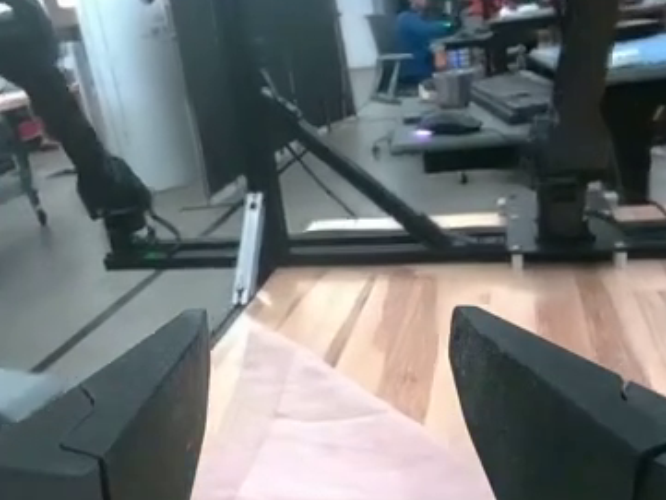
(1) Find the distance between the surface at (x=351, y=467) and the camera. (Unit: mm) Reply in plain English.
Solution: The range from the camera to the surface at (x=351, y=467) is 437 mm.
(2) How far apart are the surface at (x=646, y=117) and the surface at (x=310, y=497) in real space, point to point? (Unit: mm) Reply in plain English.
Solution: In the real scene, the surface at (x=646, y=117) and the surface at (x=310, y=497) are separated by 890 mm, point to point.
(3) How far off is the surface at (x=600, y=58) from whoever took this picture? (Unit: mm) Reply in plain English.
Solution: The camera is separated from the surface at (x=600, y=58) by 588 mm.
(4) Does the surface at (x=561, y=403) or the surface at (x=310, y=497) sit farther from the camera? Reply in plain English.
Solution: Ranking the surface at (x=561, y=403) and the surface at (x=310, y=497) by depth, the farther comes out as the surface at (x=310, y=497).
